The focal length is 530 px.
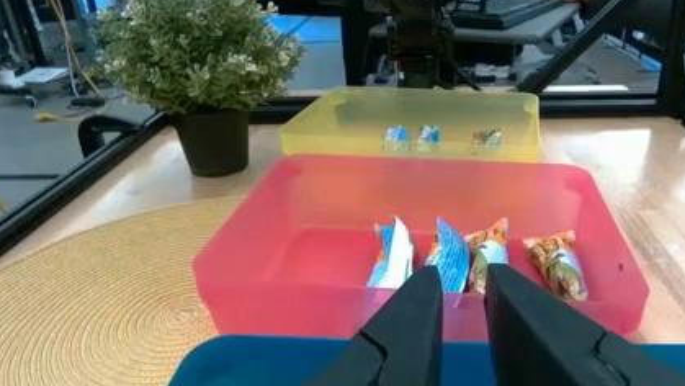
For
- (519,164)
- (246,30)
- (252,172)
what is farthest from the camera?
(252,172)

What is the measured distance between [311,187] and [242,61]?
0.15 m

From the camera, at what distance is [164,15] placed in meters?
0.51

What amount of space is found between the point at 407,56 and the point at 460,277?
40.9 centimetres

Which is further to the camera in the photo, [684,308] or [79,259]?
[79,259]

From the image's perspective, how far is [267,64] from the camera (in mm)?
532

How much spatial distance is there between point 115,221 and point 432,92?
0.37 m

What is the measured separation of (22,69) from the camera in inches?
157.38

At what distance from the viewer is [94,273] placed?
1.442ft

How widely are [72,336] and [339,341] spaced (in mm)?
222

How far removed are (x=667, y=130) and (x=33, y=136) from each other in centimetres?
337.8

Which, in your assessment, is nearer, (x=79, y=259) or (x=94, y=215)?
(x=79, y=259)

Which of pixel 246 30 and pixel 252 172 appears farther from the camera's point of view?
pixel 252 172

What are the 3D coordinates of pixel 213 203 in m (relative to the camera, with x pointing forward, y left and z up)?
(0.537, 0.124, -0.010)

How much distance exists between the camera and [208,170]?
23.57 inches

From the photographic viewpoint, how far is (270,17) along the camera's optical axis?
1.805 feet

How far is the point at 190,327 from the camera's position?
0.37 metres

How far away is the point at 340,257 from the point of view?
425mm

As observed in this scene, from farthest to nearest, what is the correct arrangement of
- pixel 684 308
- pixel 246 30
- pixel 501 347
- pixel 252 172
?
pixel 252 172 > pixel 246 30 > pixel 684 308 > pixel 501 347

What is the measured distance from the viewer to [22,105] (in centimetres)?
382.1

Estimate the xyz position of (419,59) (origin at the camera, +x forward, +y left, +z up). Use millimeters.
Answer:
(679, -101, 173)

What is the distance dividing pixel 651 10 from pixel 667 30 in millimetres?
45

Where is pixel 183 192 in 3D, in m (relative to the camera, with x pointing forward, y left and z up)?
(0.572, 0.161, 0.001)
